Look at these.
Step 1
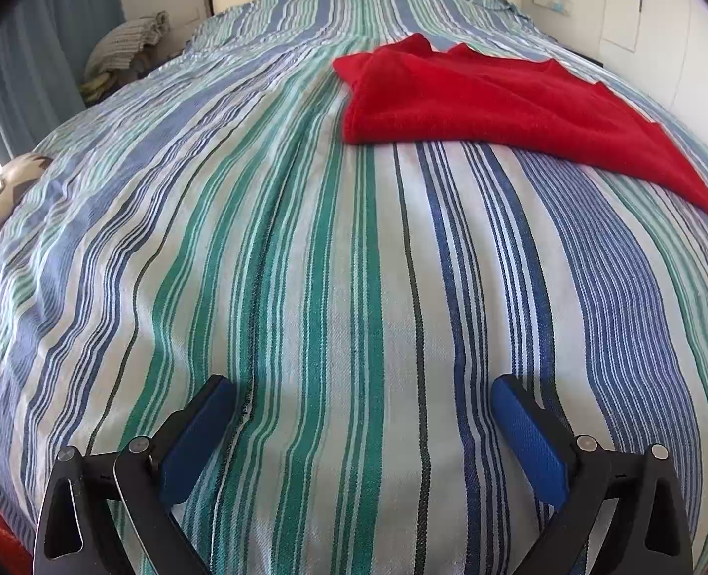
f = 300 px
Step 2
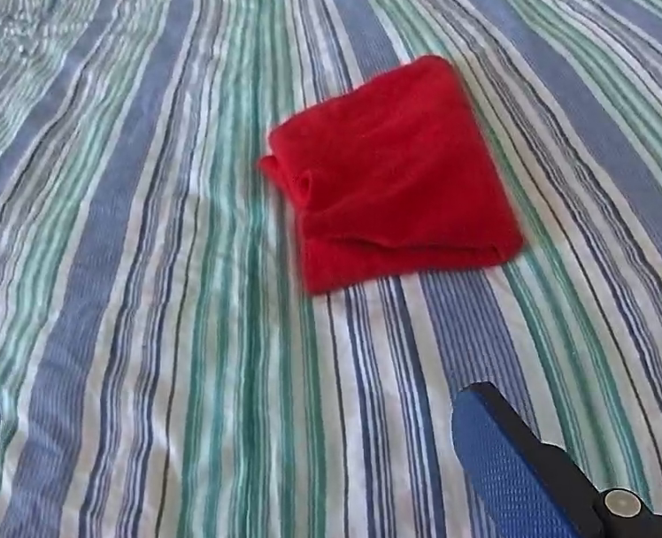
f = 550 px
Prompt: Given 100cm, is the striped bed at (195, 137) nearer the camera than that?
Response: yes

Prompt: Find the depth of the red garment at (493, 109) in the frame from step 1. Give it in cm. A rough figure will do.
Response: 16cm

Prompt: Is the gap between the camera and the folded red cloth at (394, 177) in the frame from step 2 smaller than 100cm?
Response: yes

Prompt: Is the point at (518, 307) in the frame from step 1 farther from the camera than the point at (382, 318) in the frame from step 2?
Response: no

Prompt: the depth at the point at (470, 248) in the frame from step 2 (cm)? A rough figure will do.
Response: 41cm

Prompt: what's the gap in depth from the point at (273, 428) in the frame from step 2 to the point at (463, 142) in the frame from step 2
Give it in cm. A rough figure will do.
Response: 11cm

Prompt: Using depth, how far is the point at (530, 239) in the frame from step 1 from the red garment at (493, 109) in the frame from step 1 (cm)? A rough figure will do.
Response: 11cm

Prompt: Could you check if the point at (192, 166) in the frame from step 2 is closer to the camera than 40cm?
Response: no

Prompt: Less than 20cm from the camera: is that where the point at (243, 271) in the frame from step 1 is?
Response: yes

